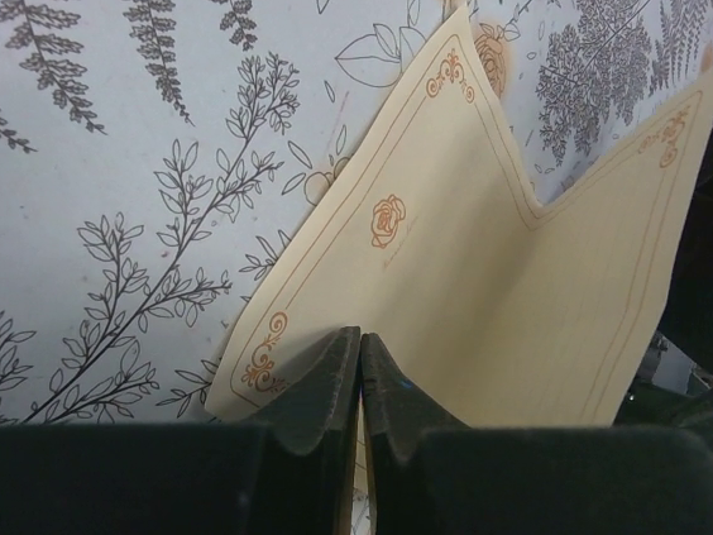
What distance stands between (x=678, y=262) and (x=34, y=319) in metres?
0.23

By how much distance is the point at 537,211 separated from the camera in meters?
0.21

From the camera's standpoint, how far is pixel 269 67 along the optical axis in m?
0.12

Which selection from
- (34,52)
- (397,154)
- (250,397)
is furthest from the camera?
(397,154)

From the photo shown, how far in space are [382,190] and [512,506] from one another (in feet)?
0.41

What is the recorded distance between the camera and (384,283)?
158 mm

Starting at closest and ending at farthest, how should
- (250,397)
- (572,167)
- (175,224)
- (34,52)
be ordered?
(34,52) → (175,224) → (250,397) → (572,167)

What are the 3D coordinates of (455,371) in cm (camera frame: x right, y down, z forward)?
(3.8, 4.0, 18.8)

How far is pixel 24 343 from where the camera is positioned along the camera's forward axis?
90 millimetres

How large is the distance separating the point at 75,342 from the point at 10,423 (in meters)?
0.02

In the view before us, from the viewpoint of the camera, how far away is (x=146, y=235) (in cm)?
10.3

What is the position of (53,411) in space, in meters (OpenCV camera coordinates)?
(-0.059, 0.028, 0.096)

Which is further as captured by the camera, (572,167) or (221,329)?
(572,167)

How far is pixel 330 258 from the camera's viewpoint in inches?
5.51

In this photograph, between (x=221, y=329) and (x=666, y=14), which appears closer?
(x=221, y=329)

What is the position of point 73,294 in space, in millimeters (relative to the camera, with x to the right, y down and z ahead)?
(-54, 5, 95)

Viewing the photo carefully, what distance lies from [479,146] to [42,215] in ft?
0.47

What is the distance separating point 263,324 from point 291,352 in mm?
13

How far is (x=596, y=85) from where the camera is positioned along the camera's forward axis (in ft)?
0.82

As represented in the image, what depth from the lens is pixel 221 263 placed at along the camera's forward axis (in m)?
0.12

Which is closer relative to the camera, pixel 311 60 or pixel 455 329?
pixel 311 60

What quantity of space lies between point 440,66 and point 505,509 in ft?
0.50

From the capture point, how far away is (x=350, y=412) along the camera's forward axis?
0.298ft
